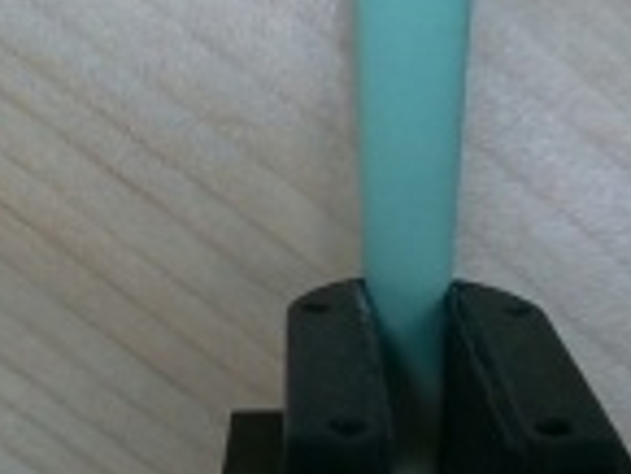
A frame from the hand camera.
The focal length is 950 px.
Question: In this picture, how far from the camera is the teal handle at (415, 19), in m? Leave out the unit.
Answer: 0.082

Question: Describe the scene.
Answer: A black two-fingered gripper reaches in from the bottom of the view, with a smooth teal strip or handle between its fingers. Behind it is a pale wood-grain surface with diagonal lines. The picture is somewhat blurry.

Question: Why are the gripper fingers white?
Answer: They aren't white; they're black.

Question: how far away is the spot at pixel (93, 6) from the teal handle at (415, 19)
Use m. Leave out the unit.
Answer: 0.046

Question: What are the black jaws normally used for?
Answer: Gripping and holding objects.

